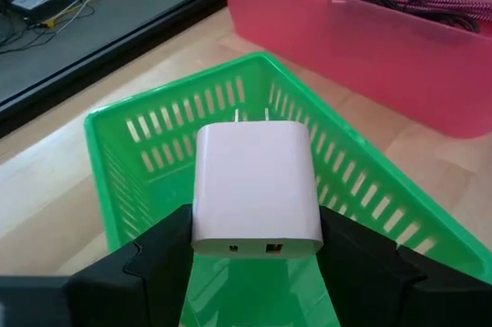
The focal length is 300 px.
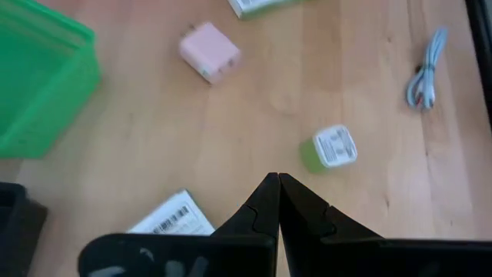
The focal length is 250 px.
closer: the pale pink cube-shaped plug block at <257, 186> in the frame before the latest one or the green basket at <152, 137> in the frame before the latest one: The pale pink cube-shaped plug block
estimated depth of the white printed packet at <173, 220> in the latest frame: 0.188 m
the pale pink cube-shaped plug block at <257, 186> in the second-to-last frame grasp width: 0.040 m
